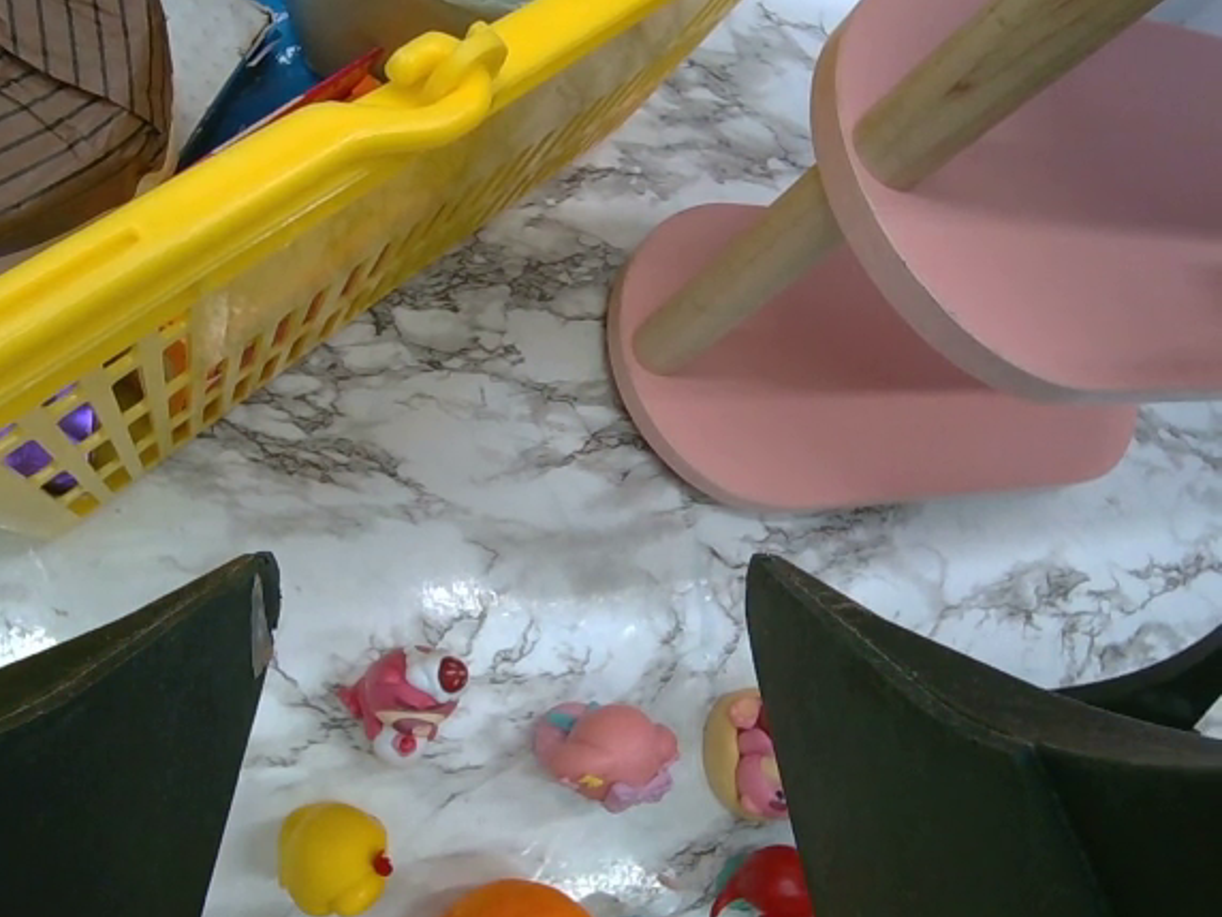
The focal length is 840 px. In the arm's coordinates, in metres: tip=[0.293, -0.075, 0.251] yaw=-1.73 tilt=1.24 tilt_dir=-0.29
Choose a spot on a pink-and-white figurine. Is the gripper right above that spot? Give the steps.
Pink-and-white figurine: at (402, 697)
Going straight down, the gripper lands at: (331, 683)
Offset right in the image ~ 0.021 m
Offset up in the image ~ -0.009 m
Image right, in the arm's axes = (cos(yaw), sin(yaw)) = (cos(-1.73), sin(-1.73)) = (-0.159, -0.987)
Image up, in the arm's axes = (-sin(yaw), cos(yaw)) = (0.987, -0.159)
Move = offset right * image right + offset up * image up = 0.021 * (-0.159, -0.987) + (-0.009) * (0.987, -0.159) = (-0.012, -0.019) m
Goal = tip + move = (0.293, -0.075) + (-0.012, -0.019) = (0.281, -0.094) m
Length of the move = sqrt((-0.012)**2 + (-0.019)**2) = 0.022 m
Lined up (within 0.02 m)? 0.022 >= 0.02, so no
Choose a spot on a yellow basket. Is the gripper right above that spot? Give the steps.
Yellow basket: at (189, 296)
Going straight down, the gripper lands at: (331, 683)
Offset right in the image ~ -0.060 m
Offset up in the image ~ 0.049 m
Image right, in the arm's axes = (cos(yaw), sin(yaw)) = (cos(-1.73), sin(-1.73)) = (-0.159, -0.987)
Image up, in the arm's axes = (-sin(yaw), cos(yaw)) = (0.987, -0.159)
Move = offset right * image right + offset up * image up = -0.060 * (-0.159, -0.987) + 0.049 * (0.987, -0.159) = (0.058, 0.051) m
Goal = tip + move = (0.293, -0.075) + (0.058, 0.051) = (0.351, -0.024) m
Length of the move = sqrt(0.058**2 + 0.051**2) = 0.077 m
Lined up (within 0.02 m)? 0.077 >= 0.02, so no
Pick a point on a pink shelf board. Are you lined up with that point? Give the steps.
Pink shelf board: at (1054, 259)
Going straight down, the gripper lands at: (331, 683)
Offset right in the image ~ 0.220 m
Offset up in the image ~ 0.140 m
Image right, in the arm's axes = (cos(yaw), sin(yaw)) = (cos(-1.73), sin(-1.73)) = (-0.159, -0.987)
Image up, in the arm's axes = (-sin(yaw), cos(yaw)) = (0.987, -0.159)
Move = offset right * image right + offset up * image up = 0.220 * (-0.159, -0.987) + 0.140 * (0.987, -0.159) = (0.103, -0.239) m
Goal = tip + move = (0.293, -0.075) + (0.103, -0.239) = (0.396, -0.314) m
Length of the move = sqrt(0.103**2 + (-0.239)**2) = 0.260 m
Lined up (within 0.02 m)? 0.260 >= 0.02, so no
